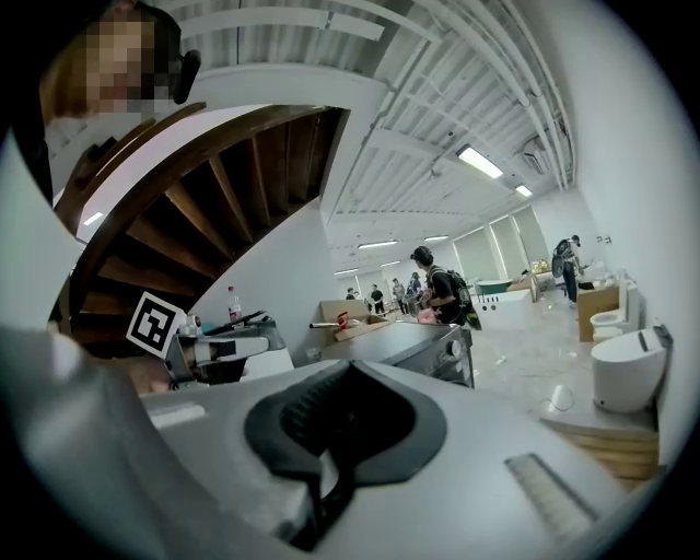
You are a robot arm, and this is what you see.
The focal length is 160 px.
Prompt: How far does the camera sit from point <315, 161> in m? Roughly is fine.
Response: 1.5

Prompt: Estimate the camera's range to point <411, 354>. Answer in m. Roughly is fine.
Response: 0.5

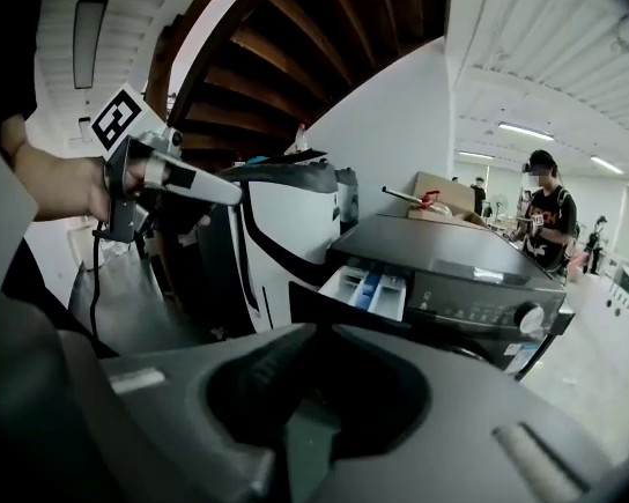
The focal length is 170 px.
Prompt: How far does the camera sit from point <382, 305> in m? Roughly is fine.
Response: 0.3

Prompt: Estimate the camera's range to point <417, 134>. Answer in m. Roughly is fine.
Response: 1.3

